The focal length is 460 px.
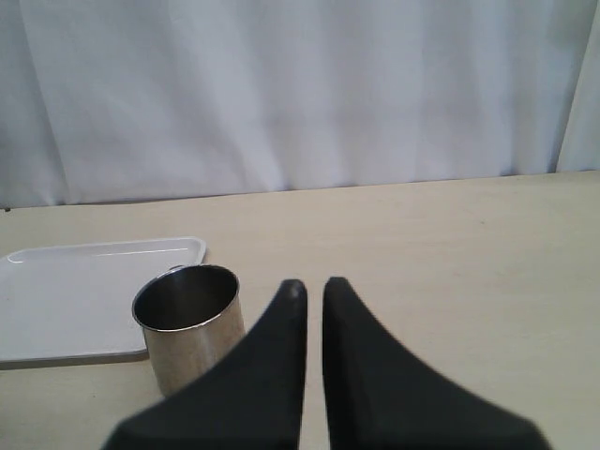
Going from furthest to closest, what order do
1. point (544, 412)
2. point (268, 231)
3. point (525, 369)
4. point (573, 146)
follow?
point (573, 146), point (268, 231), point (525, 369), point (544, 412)

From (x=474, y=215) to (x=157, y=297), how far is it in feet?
1.35

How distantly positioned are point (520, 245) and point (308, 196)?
0.30 m

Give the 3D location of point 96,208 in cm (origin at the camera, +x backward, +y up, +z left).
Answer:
(-72.9, -0.3, 31.9)

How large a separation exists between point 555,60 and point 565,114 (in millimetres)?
82

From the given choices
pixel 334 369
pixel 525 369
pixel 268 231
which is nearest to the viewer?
pixel 334 369

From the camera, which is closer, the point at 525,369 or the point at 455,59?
the point at 525,369

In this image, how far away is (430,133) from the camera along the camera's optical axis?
2.216 feet

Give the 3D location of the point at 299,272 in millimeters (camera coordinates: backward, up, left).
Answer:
(-517, -73, 0)

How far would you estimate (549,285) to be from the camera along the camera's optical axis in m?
0.46

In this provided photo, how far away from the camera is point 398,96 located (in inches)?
25.62

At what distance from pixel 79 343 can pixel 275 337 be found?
42.5 cm

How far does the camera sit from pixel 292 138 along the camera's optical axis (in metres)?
0.69

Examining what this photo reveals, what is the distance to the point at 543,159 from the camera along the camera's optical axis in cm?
69.1

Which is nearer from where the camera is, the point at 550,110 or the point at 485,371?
the point at 485,371

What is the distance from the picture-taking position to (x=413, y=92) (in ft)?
2.12

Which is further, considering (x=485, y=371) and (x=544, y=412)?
(x=485, y=371)

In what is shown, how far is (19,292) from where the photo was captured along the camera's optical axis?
1.741 feet

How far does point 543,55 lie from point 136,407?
63.2cm

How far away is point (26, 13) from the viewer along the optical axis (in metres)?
0.62

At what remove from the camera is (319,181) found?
0.72m

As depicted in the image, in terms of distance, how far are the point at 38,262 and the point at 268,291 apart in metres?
0.31

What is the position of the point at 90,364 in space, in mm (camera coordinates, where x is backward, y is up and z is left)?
(-419, -141, 187)
